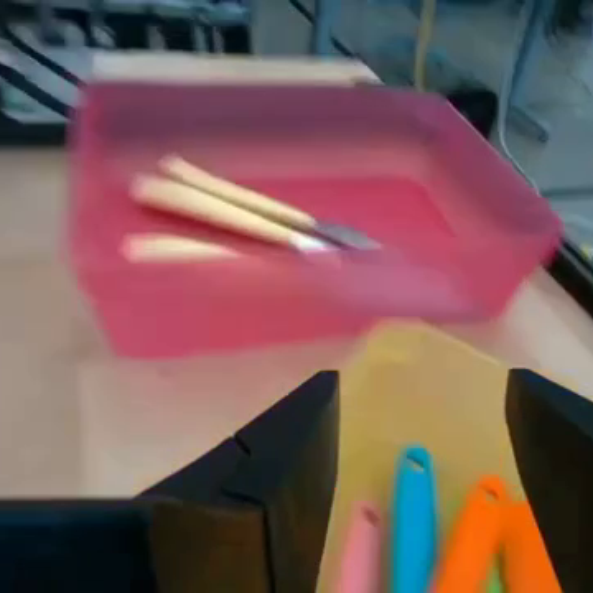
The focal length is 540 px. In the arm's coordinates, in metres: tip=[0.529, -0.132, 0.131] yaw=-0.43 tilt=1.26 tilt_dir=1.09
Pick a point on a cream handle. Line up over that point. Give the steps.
Cream handle: at (238, 195)
Going straight down, the gripper lands: below the picture
Error right in the picture: about -0.082 m
Error up in the picture: about 0.233 m
Picture right, in the arm's axes = (cos(yaw), sin(yaw)) = (cos(-0.43), sin(-0.43)) = (0.909, -0.417)
Picture up, in the arm's axes = (-sin(yaw), cos(yaw)) = (0.417, 0.909)
Move = error right * picture right + error up * picture up = -0.082 * (0.909, -0.417) + 0.233 * (0.417, 0.909) = (0.023, 0.246) m
New position = tip + move = (0.529, -0.132) + (0.023, 0.246) = (0.552, 0.114) m
Distance to move = sqrt(0.023^2 + 0.246^2) = 0.247 m
Lined up before the move (within 0.02 m)? 0.247 >= 0.02, so no
